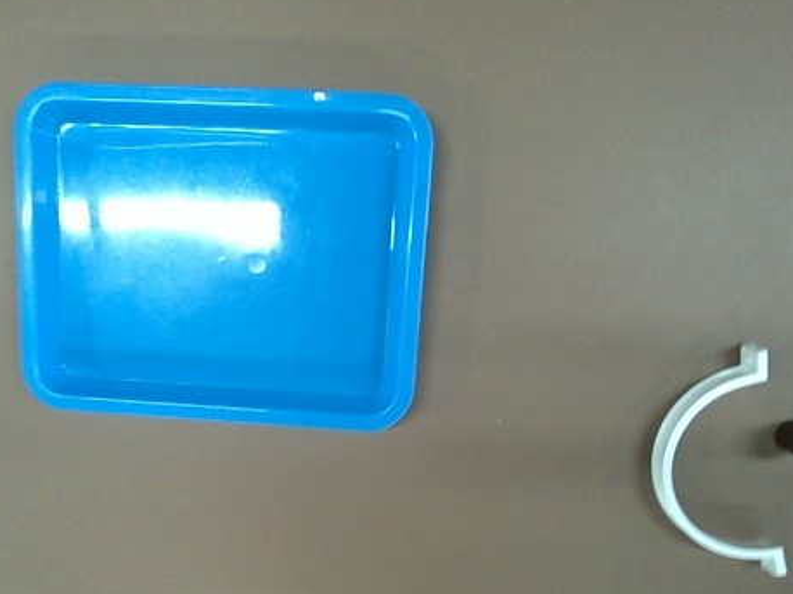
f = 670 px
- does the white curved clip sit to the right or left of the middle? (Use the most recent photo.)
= right
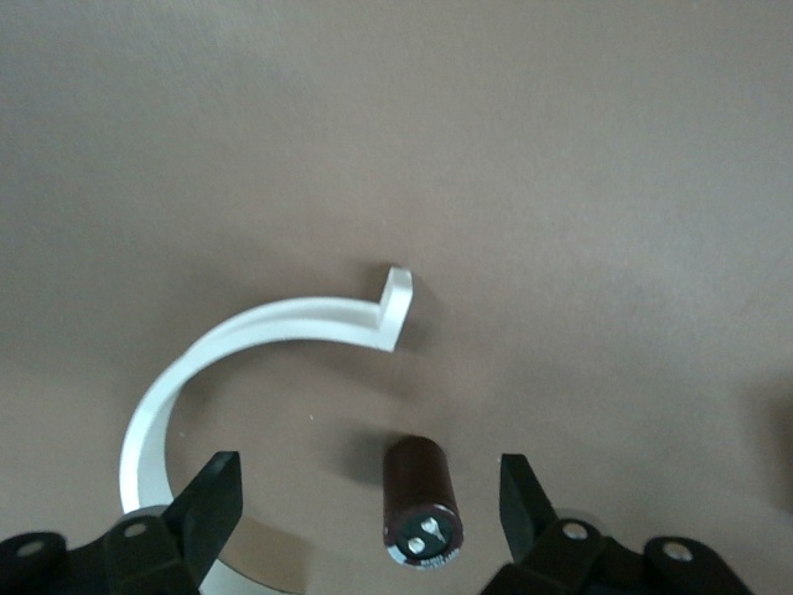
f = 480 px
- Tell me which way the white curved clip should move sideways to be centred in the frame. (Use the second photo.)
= right
